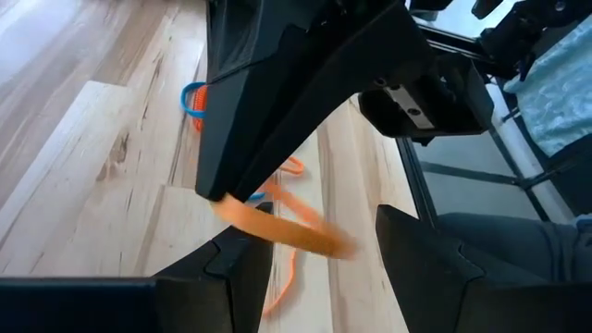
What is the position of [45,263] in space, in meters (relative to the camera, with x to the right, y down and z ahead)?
(-0.153, 0.057, 0.179)

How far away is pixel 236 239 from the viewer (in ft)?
0.250

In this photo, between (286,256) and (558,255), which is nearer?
(286,256)

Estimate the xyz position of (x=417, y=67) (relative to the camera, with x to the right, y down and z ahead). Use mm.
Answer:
(40, -34, 100)

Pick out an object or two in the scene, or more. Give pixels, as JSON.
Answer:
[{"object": "orange rubber band", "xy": [281, 227]}]

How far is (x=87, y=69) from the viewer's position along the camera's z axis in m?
0.279

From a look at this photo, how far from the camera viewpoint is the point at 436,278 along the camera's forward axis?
0.222 ft

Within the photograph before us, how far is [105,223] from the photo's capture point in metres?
0.202

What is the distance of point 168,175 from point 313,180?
0.121 metres

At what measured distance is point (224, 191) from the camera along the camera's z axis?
3.11 inches

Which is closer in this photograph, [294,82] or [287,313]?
[294,82]

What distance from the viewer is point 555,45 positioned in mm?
1941

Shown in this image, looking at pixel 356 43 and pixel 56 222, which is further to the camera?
pixel 56 222

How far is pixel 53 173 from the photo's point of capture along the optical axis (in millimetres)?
213

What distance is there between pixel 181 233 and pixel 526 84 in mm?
2588

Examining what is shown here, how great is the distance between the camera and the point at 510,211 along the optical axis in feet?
5.184

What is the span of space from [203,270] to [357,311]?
0.596 feet

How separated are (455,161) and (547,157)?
0.629 metres
